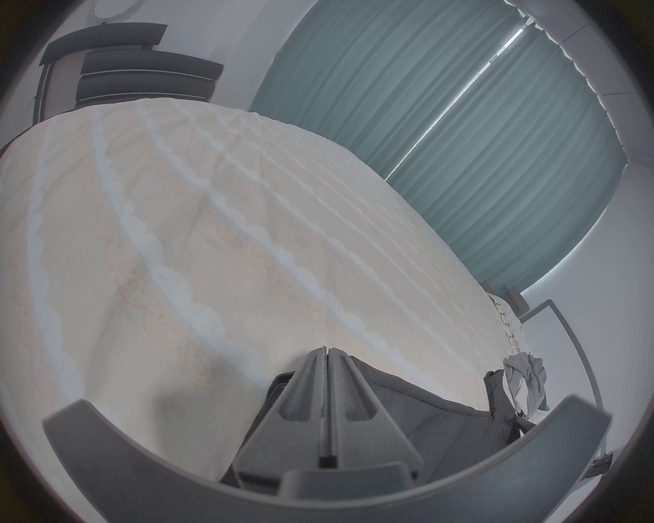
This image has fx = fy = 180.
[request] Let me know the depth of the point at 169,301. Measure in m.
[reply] Its depth is about 0.076 meters.
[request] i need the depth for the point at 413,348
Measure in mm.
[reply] 172 millimeters or so.
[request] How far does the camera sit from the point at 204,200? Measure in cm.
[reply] I'd estimate 13.1 centimeters.
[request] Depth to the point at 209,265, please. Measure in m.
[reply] The point at 209,265 sits about 0.104 meters away.
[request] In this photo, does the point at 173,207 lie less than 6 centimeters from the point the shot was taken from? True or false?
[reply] False.
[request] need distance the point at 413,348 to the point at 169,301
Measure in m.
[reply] It's about 0.220 meters.
